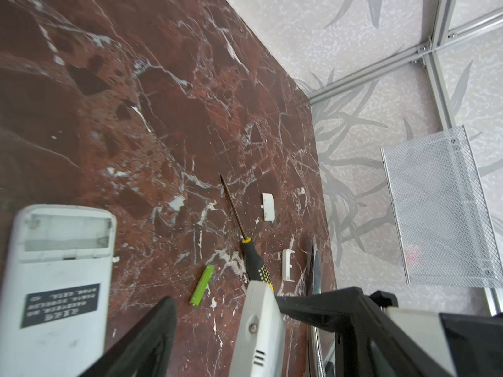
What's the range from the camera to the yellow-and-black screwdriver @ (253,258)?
~0.313 m
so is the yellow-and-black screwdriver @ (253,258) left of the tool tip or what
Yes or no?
yes
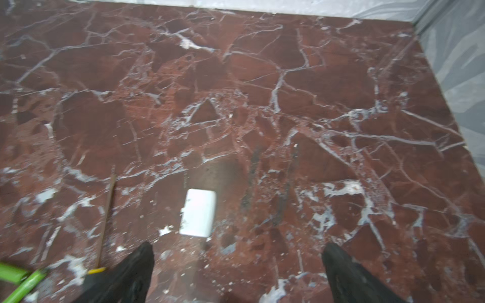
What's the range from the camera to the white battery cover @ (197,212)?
~0.202 m
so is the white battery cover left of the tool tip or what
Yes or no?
yes
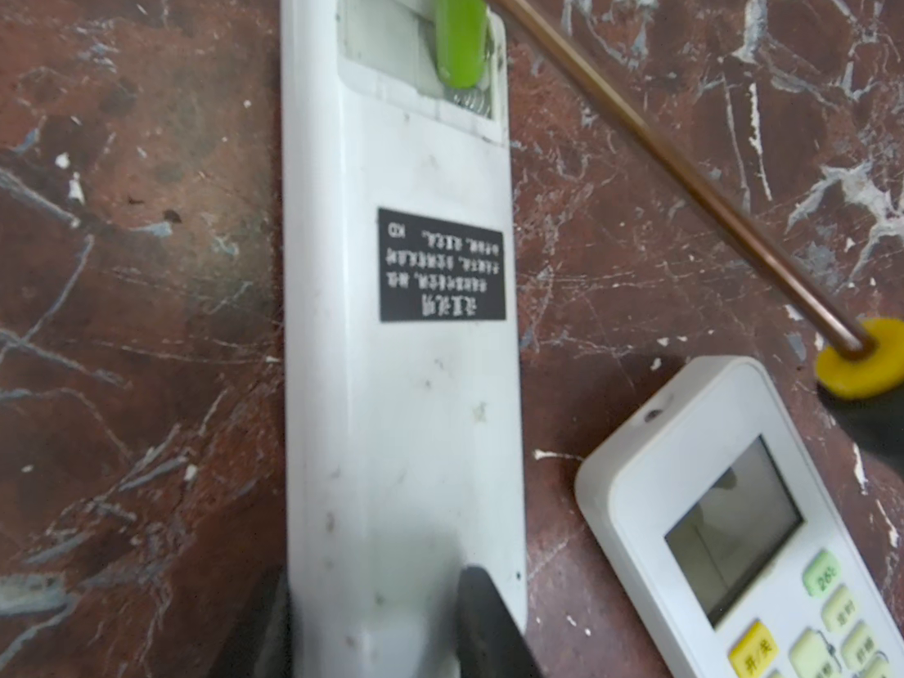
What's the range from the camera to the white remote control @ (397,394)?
~0.089 m
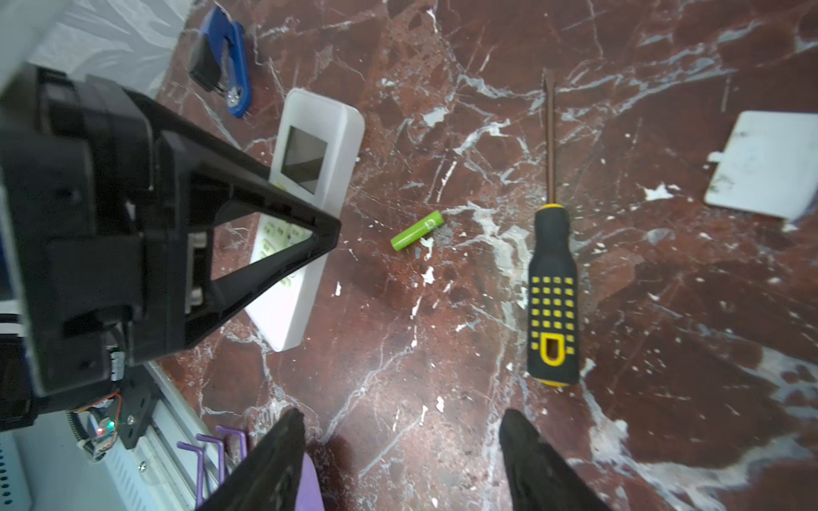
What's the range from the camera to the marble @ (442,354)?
~0.200 m
